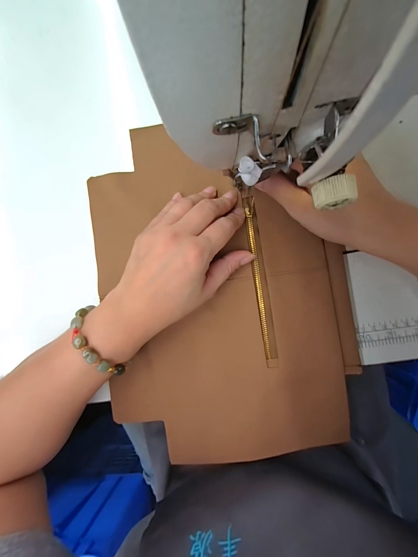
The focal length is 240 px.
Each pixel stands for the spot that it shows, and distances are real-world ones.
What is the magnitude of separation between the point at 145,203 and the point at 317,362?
0.239 meters

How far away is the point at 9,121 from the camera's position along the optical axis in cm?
32.3

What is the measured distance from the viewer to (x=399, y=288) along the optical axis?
0.231m

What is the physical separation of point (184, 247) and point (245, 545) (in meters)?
0.232

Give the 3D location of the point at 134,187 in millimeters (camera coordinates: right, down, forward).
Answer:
(-82, -100, 260)

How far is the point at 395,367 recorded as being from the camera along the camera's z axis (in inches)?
27.88

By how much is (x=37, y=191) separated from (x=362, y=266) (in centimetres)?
44.7

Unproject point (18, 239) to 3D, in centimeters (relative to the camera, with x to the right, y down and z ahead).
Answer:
(-28.2, -5.8, 35.2)

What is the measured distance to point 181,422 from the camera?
24.4cm

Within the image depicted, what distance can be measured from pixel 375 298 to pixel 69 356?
29.0 cm

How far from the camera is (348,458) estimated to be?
0.335 meters

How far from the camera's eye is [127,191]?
0.259 m

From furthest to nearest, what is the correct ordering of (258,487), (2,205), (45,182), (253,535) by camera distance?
1. (45,182)
2. (2,205)
3. (258,487)
4. (253,535)

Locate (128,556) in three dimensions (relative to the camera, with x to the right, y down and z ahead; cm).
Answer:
(-6.8, 23.4, 20.0)

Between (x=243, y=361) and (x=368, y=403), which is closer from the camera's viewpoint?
(x=243, y=361)

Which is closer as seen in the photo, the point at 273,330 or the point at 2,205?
the point at 273,330

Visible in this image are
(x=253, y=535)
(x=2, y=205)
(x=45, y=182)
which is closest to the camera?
(x=253, y=535)

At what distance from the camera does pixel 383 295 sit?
0.233 metres

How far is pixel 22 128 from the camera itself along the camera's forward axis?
33.6 cm

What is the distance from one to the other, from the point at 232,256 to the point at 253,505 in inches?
8.56

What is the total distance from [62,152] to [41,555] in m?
0.473

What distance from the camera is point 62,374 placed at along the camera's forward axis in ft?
0.658

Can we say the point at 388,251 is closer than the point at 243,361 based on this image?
Yes
